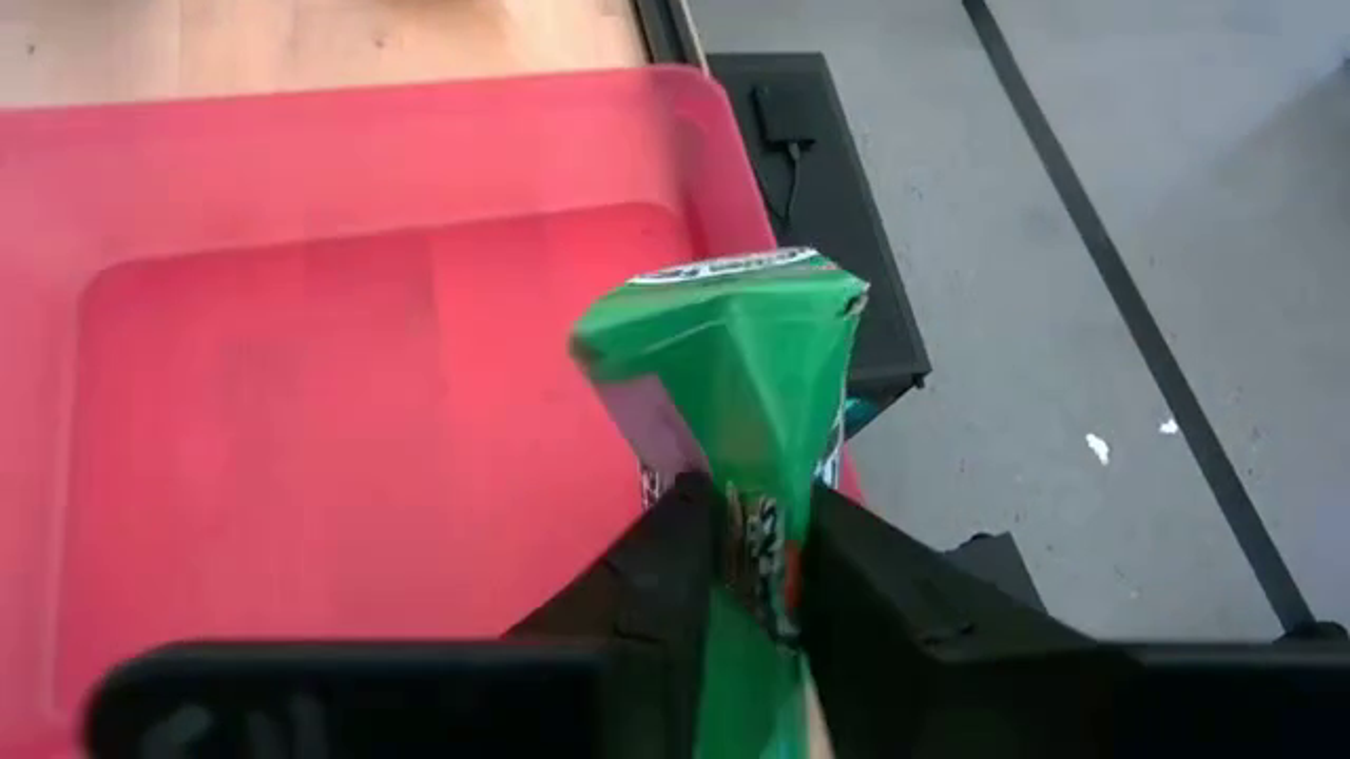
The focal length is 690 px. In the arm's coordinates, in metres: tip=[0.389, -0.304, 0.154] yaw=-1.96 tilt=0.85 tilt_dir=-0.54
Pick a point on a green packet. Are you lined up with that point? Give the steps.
Green packet: pixel (714, 344)
Going straight down, the gripper lands at: (743, 498)
Gap right in the image ≈ -0.010 m
Gap up in the image ≈ 0.012 m
Image right, in the arm's axes = (cos(yaw), sin(yaw)) = (cos(-1.96), sin(-1.96)) = (-0.379, -0.925)
Image up, in the arm's axes = (-sin(yaw), cos(yaw)) = (0.925, -0.379)
Move = gap right × image right + gap up × image up = -0.010 × (-0.379, -0.925) + 0.012 × (0.925, -0.379) = (0.015, 0.005) m
Goal = tip + move = (0.389, -0.304) + (0.015, 0.005) = (0.404, -0.299) m
Length of the move = √(0.015² + 0.005²) = 0.016 m
Lined up (within 0.02 m)? 0.016 < 0.02, so yes
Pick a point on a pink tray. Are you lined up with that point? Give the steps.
Pink tray: pixel (317, 456)
Going straight down, the gripper lands at: (743, 498)
Gap right in the image ≈ -0.118 m
Gap up in the image ≈ 0.054 m
Image right, in the arm's axes = (cos(yaw), sin(yaw)) = (cos(-1.96), sin(-1.96)) = (-0.379, -0.925)
Image up, in the arm's axes = (-sin(yaw), cos(yaw)) = (0.925, -0.379)
Move = gap right × image right + gap up × image up = -0.118 × (-0.379, -0.925) + 0.054 × (0.925, -0.379) = (0.095, 0.089) m
Goal = tip + move = (0.389, -0.304) + (0.095, 0.089) = (0.484, -0.215) m
Length of the move = √(0.095² + 0.089²) = 0.130 m
Lined up (within 0.02 m)? 0.130 ≥ 0.02, so no
